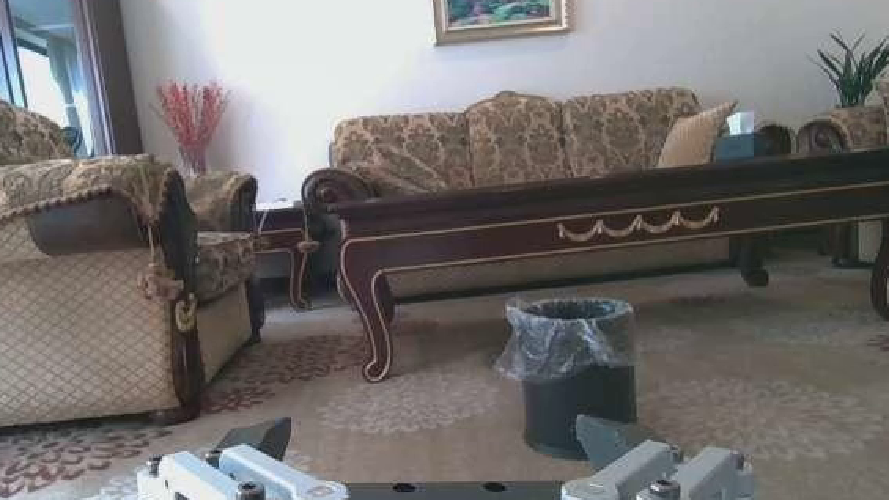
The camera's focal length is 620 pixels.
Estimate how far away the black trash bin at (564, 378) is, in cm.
113.1
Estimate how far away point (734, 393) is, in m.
1.37
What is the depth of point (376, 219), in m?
1.68
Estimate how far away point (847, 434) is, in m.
1.11
